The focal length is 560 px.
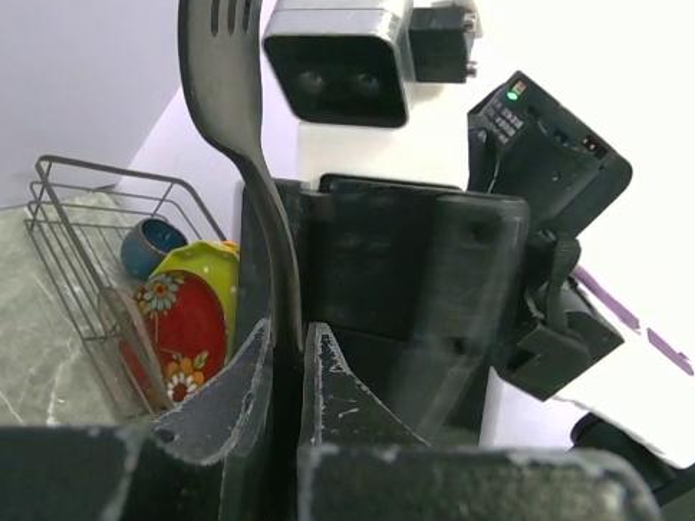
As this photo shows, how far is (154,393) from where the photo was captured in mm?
636

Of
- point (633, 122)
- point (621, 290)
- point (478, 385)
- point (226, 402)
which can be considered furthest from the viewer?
point (621, 290)

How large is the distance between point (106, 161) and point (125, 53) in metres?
0.216

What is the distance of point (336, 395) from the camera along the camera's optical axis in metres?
0.093

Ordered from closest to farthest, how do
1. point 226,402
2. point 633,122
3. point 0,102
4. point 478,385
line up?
1. point 226,402
2. point 478,385
3. point 0,102
4. point 633,122

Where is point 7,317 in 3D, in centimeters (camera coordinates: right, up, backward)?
(-37.7, -6.4, -60.1)

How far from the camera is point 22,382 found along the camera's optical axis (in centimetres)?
55.9

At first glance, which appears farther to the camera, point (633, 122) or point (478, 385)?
point (633, 122)

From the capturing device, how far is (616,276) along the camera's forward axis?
0.697 metres

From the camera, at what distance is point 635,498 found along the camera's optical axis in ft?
0.110

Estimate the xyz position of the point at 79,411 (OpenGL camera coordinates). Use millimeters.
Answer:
(-286, -161, -581)

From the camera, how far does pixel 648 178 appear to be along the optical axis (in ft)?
2.177

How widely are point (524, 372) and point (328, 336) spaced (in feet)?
0.602

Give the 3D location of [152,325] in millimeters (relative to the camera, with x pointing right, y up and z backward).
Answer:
(-226, -75, -641)

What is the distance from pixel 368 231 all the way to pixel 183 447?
0.397 ft

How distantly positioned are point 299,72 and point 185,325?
0.498 meters

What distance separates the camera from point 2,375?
548 millimetres

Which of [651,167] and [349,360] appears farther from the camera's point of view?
[651,167]

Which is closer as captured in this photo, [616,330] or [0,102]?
[616,330]

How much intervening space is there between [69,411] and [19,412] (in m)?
0.050

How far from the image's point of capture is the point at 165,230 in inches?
30.83

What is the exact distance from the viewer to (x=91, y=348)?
65.1cm

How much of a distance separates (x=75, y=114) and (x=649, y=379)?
68.3cm
